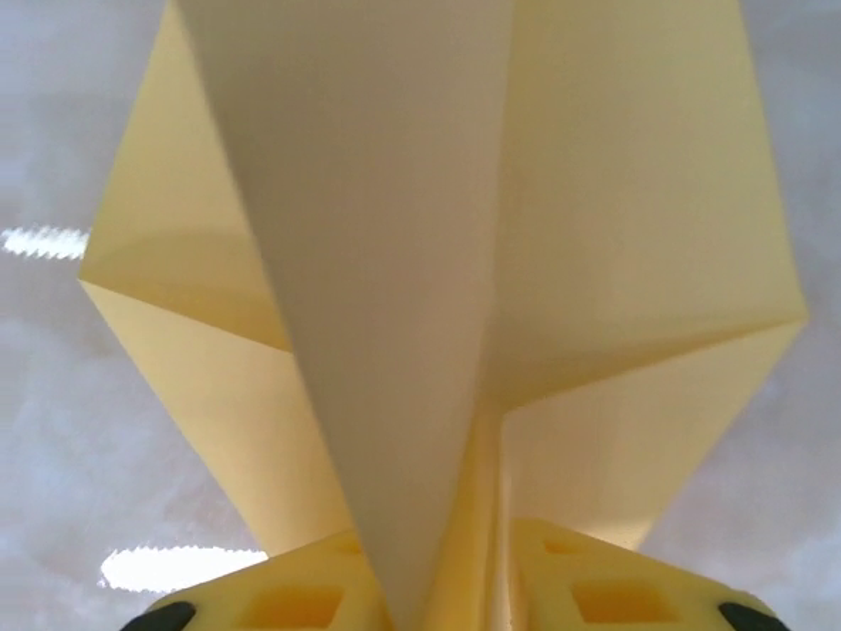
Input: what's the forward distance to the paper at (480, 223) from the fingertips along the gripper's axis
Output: roughly 1.1 cm
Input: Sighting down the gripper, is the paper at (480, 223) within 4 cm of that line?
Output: no
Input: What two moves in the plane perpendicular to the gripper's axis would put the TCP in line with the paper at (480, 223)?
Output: right by 0.3 cm / up by 5.1 cm
